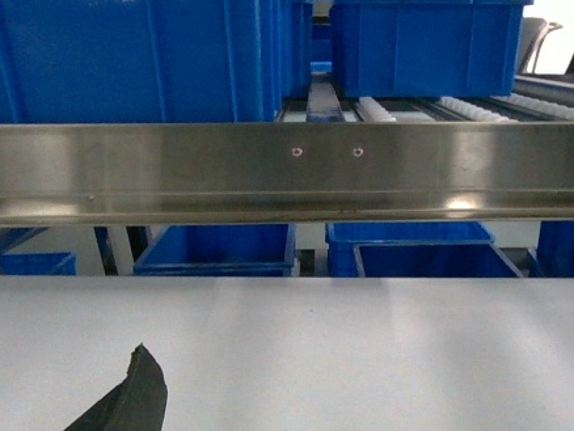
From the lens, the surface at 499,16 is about ninety-three centimetres away.
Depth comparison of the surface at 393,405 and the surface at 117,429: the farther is the surface at 393,405.
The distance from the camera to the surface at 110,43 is fifty centimetres.
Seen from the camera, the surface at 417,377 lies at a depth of forty-five centimetres.
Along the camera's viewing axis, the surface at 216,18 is forty-eight centimetres out.
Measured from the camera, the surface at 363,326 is fifty-one centimetres away.
